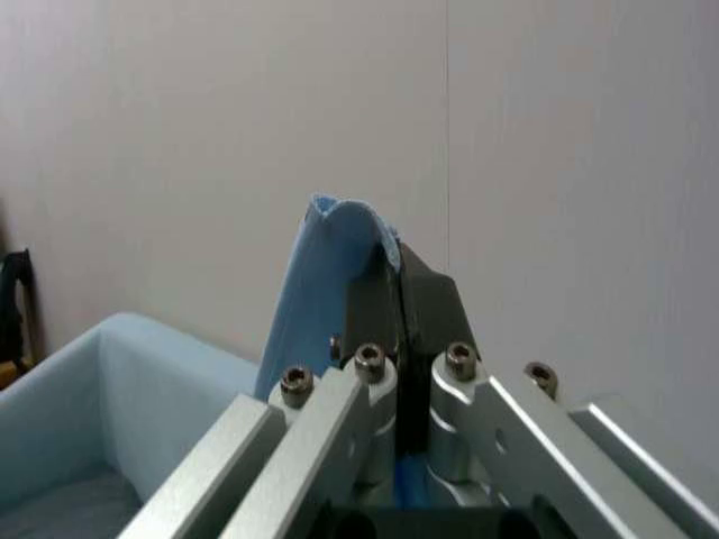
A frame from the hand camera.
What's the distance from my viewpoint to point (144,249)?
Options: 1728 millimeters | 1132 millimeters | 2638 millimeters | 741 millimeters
1132 millimeters
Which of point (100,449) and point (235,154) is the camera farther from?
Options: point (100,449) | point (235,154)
point (100,449)
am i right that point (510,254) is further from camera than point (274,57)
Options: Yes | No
No
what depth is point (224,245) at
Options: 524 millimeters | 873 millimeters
873 millimeters
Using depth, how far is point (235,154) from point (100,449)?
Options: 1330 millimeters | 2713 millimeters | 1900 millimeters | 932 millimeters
932 millimeters
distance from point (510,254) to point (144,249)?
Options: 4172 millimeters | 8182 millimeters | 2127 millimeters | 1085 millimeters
1085 millimeters
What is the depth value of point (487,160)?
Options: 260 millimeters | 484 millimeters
484 millimeters
